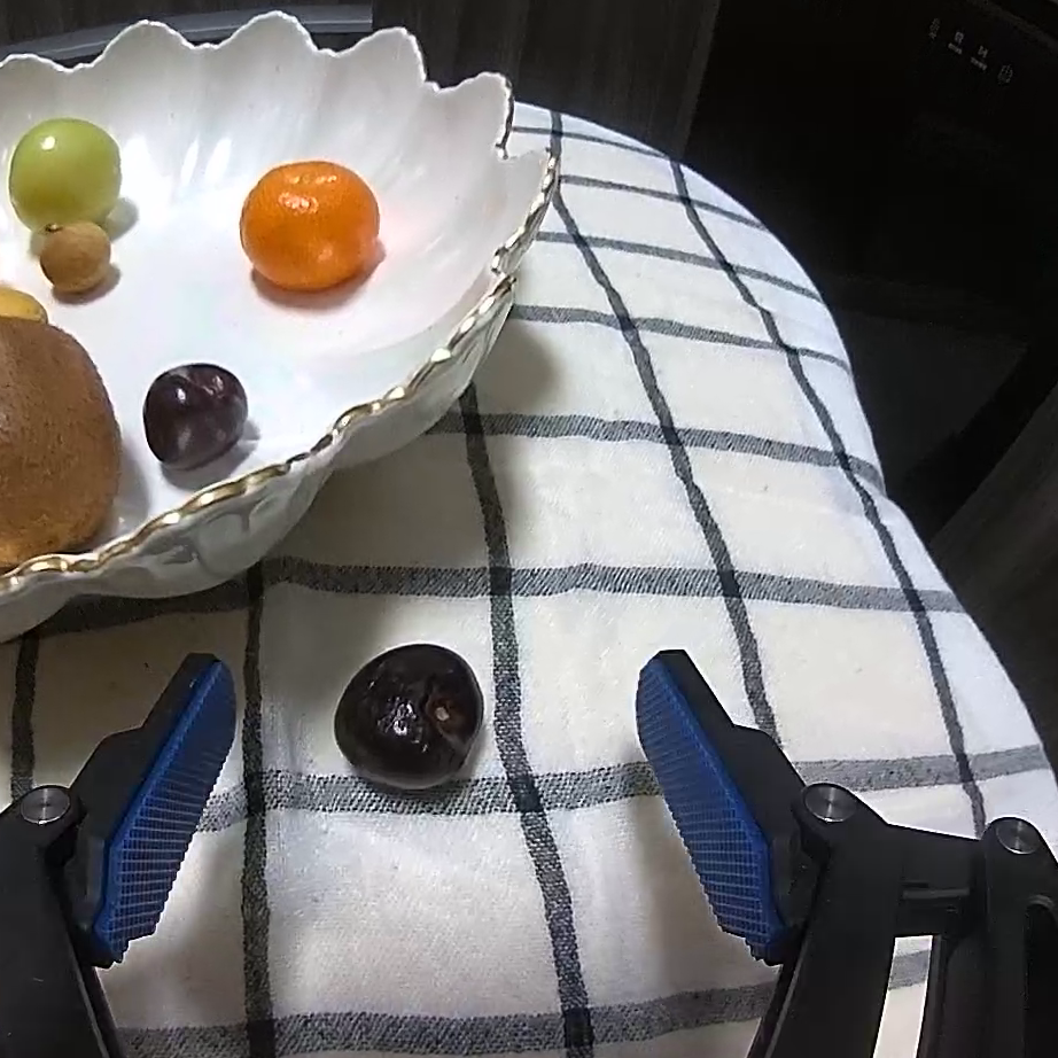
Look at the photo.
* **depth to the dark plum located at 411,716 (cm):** 13
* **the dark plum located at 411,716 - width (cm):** 3
